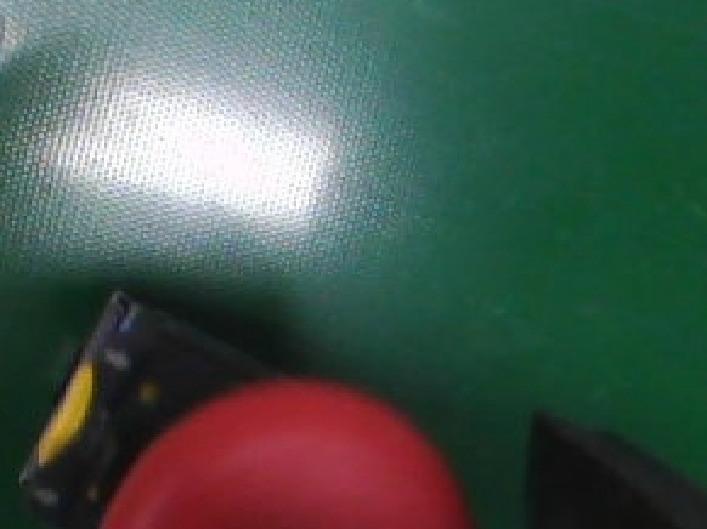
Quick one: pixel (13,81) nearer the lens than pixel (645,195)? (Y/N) Y
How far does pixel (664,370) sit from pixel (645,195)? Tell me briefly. Roughly 29 mm.
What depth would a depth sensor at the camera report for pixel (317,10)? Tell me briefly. 182 mm or so.
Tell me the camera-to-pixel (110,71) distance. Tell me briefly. It's roughly 175 mm from the lens.
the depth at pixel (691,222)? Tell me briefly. Roughly 204 mm.
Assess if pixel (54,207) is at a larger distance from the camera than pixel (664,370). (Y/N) N
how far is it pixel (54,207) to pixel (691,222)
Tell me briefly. I get 103 mm.
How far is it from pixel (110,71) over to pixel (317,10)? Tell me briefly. It's about 33 mm.
